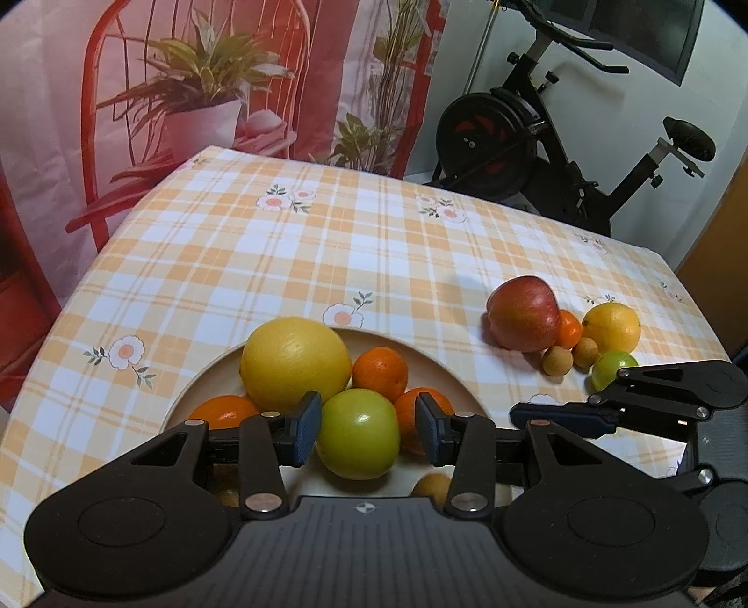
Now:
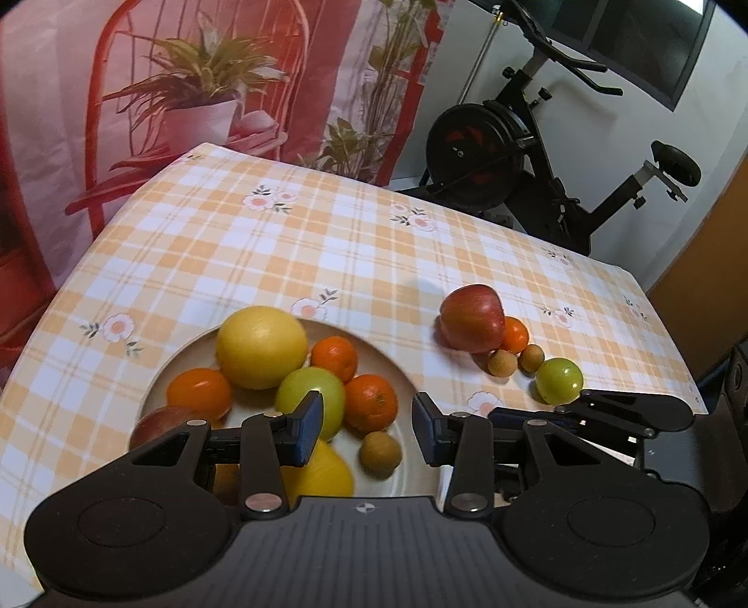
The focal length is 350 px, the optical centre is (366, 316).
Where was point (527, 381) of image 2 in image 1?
[582, 378]
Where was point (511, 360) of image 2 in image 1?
[567, 357]
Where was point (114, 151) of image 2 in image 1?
[113, 162]
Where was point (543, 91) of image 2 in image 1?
[549, 75]
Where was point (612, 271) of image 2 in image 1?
[641, 253]
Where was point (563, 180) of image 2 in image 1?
[578, 163]
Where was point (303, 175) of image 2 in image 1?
[319, 171]
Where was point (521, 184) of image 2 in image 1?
[536, 171]
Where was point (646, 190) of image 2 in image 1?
[662, 168]
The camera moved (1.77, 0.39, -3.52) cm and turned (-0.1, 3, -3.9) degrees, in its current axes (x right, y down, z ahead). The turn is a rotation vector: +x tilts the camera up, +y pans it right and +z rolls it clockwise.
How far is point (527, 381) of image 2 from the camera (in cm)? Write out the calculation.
In image 1: (582, 378)
Lens distortion: too large to triangulate
Depth by eye ≈ 31.4 cm
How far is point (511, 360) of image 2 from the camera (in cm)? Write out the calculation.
In image 1: (567, 357)
Lens distortion: too large to triangulate
Depth by eye ≈ 29.6 cm
